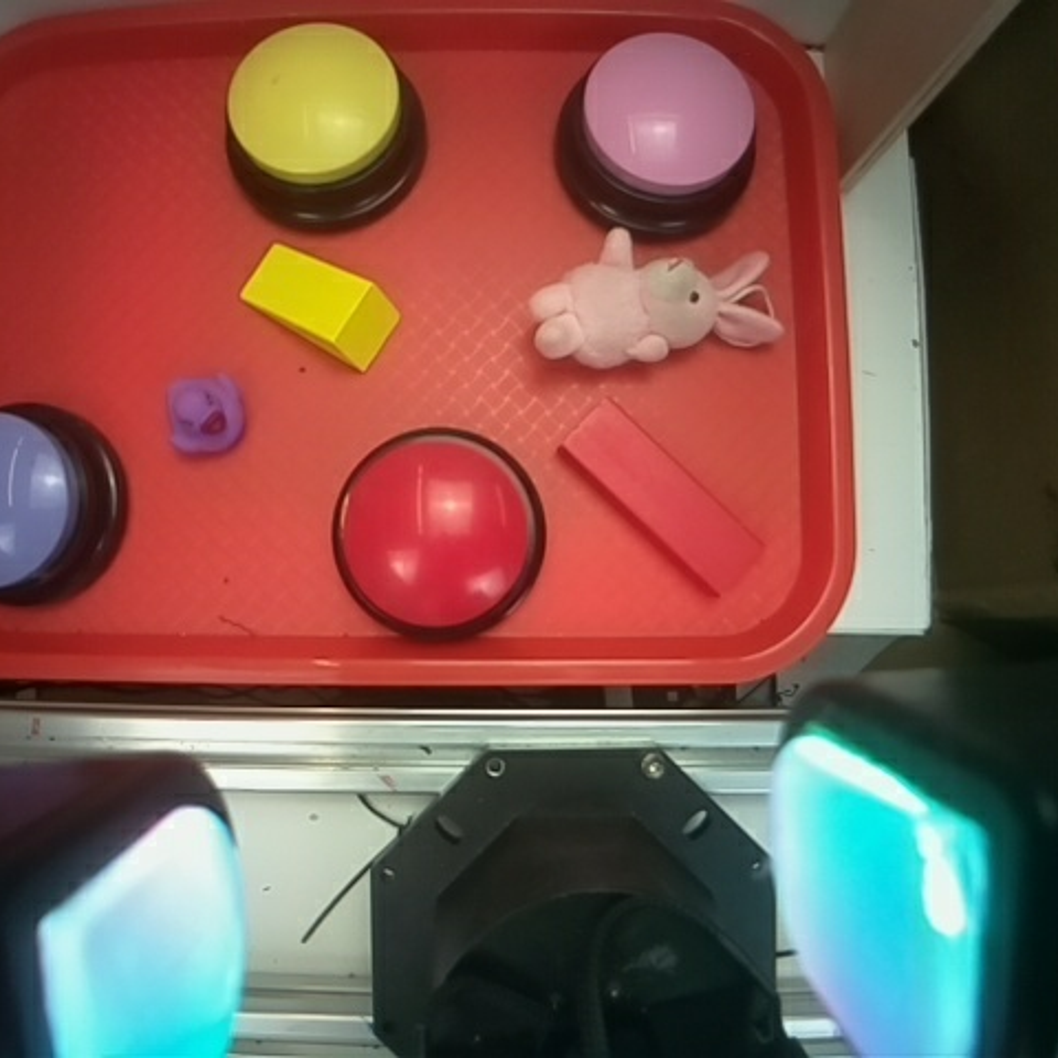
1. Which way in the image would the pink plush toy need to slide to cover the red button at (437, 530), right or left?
Left.
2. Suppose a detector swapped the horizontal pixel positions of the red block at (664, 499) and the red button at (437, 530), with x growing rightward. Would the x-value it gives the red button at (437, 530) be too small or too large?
Too large.
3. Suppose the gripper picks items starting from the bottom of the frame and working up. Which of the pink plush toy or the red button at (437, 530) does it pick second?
The pink plush toy.
